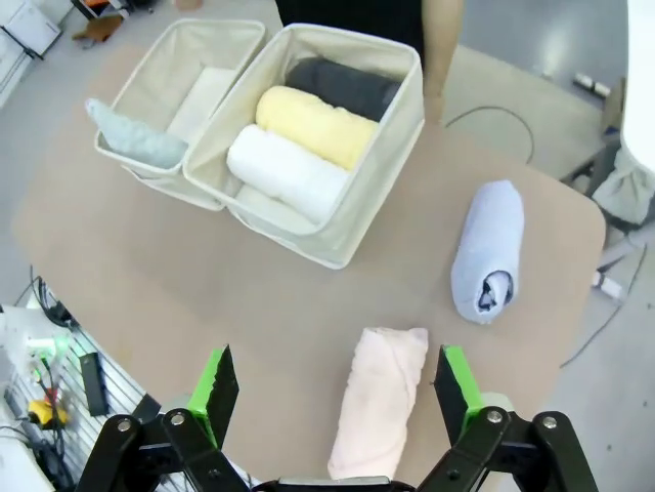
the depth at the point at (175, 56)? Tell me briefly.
0.580 m.
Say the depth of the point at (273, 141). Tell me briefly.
Roughly 0.486 m.
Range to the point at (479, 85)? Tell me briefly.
Depth: 1.500 m.
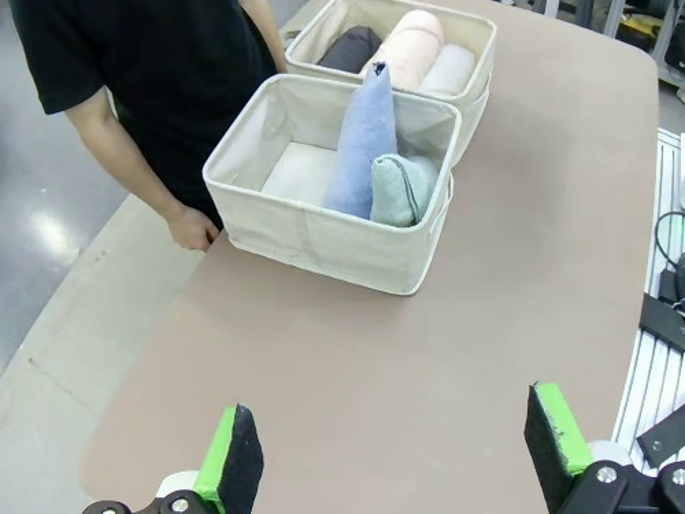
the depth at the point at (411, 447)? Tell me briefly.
0.537 m.
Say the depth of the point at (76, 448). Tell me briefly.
Roughly 1.378 m.
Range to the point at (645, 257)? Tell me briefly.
Depth: 0.637 m.
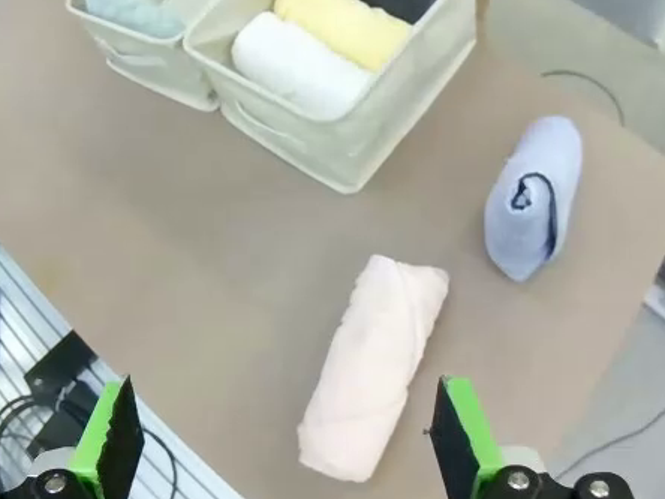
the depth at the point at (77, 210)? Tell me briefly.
0.657 m.
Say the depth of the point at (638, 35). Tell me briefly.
Roughly 1.629 m.
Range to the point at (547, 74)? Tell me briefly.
Depth: 1.621 m.
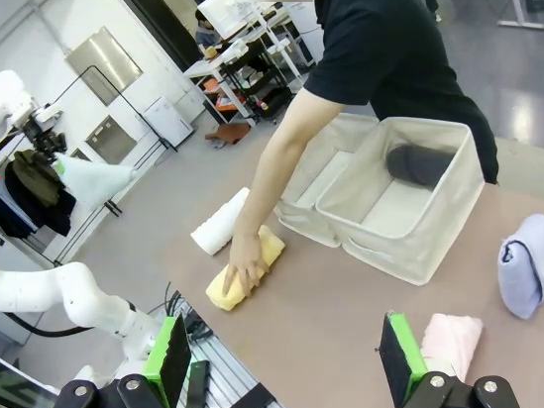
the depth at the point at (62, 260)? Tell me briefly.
3.845 m.
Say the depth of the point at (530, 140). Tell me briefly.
Roughly 1.643 m.
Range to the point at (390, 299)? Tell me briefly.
Depth: 0.625 m.
